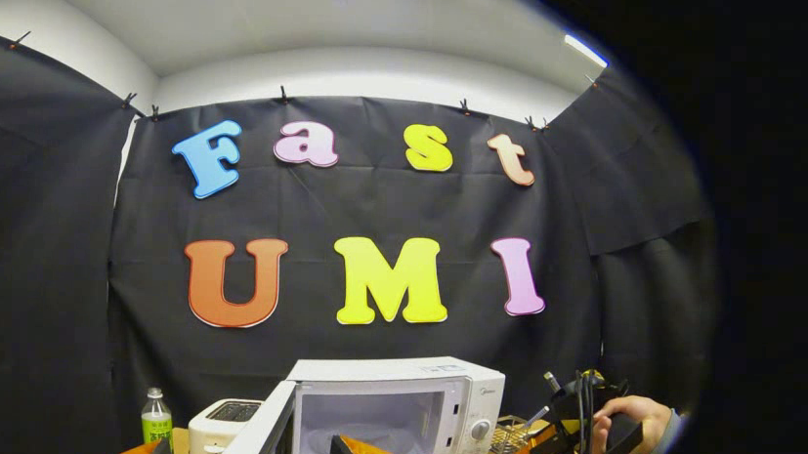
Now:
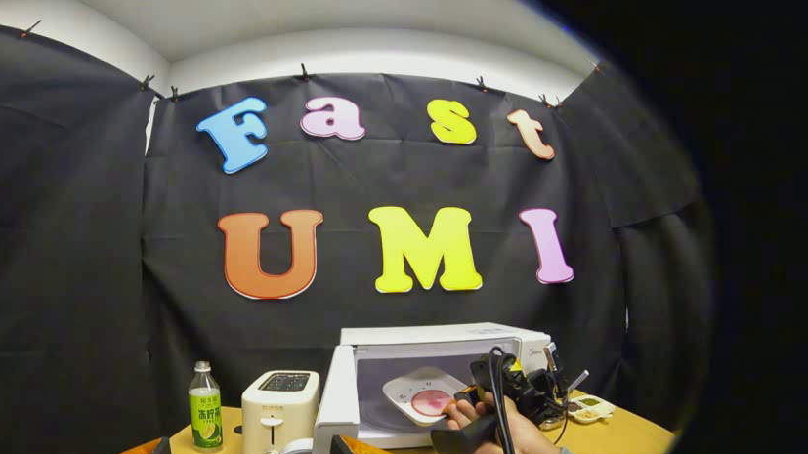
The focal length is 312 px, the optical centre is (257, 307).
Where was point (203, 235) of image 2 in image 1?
[170, 261]
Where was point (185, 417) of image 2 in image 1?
[139, 438]
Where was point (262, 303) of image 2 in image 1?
[223, 330]
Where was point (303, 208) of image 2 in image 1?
[269, 237]
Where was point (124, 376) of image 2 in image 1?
[88, 394]
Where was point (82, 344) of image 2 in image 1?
[48, 361]
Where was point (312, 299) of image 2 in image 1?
[272, 328]
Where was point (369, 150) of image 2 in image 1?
[341, 178]
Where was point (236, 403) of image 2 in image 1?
[187, 429]
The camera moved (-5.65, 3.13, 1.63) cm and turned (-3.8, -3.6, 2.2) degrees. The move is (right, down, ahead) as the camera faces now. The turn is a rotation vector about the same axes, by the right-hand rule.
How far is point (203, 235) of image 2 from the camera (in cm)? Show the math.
Match in image 1: (170, 261)
Lens distortion: too large to triangulate
Depth ≈ 94.2 cm
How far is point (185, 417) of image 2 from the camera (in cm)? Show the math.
Match in image 1: (139, 438)
Lens distortion: too large to triangulate
Depth ≈ 93.7 cm
